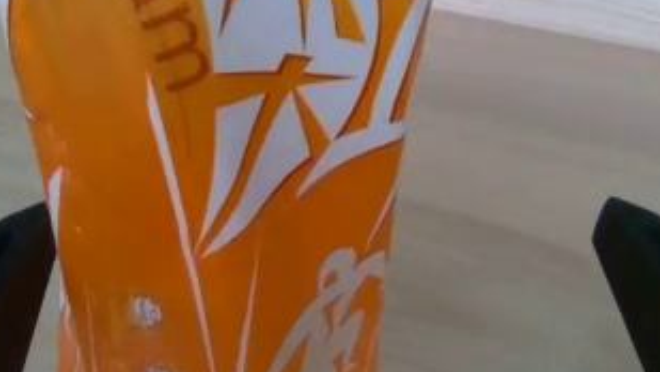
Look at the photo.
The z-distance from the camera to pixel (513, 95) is 14.4 inches.
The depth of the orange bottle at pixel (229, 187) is 3.3 inches.
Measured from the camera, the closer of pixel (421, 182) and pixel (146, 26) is pixel (146, 26).
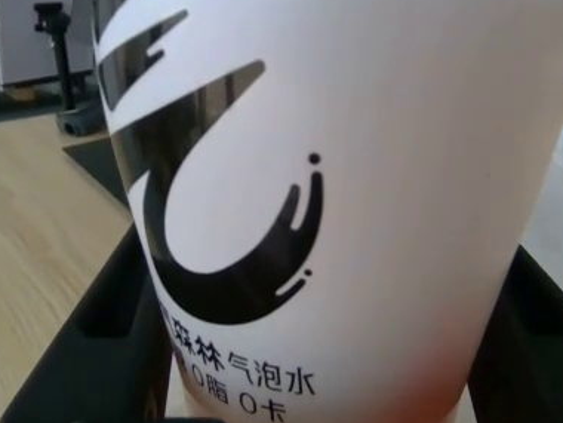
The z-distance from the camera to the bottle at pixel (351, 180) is 2.3 inches.
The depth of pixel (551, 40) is 2.2 inches.
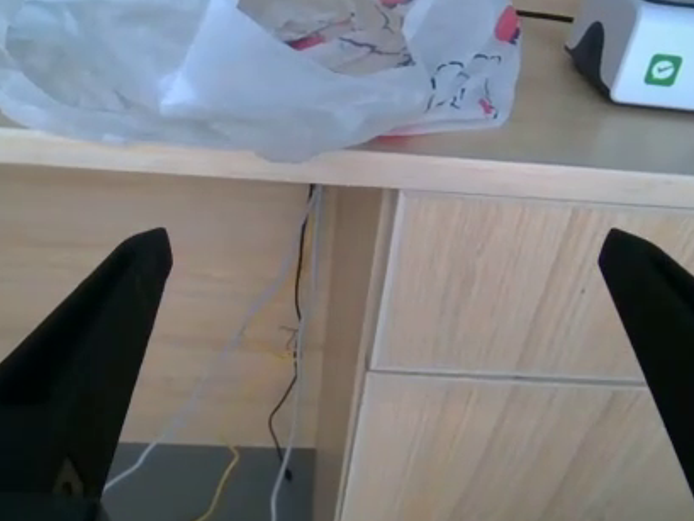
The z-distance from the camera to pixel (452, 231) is 11.7 inches.
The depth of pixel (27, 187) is 31.5 inches.
